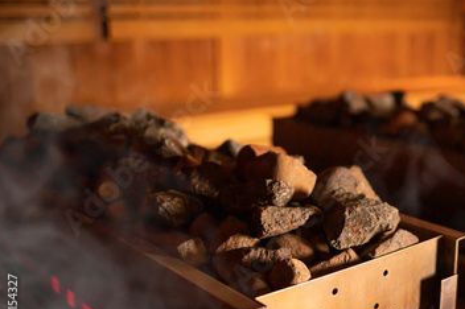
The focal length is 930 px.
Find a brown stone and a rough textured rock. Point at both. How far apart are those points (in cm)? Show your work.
Brown stone: at (358, 221), depth: about 124.3 cm
Rough textured rock: at (246, 262), depth: about 119.5 cm
Offset across the image: about 15.4 cm
Depth offset = 124.3 - 119.5 = 4.8 cm
Distance = sqrt(offset across the image^2 + depth offset^2) = sqrt(15.4^2 + 4.8^2) = 16.1 cm
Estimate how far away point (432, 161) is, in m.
1.78
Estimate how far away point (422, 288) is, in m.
1.28
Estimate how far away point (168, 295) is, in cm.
121.6
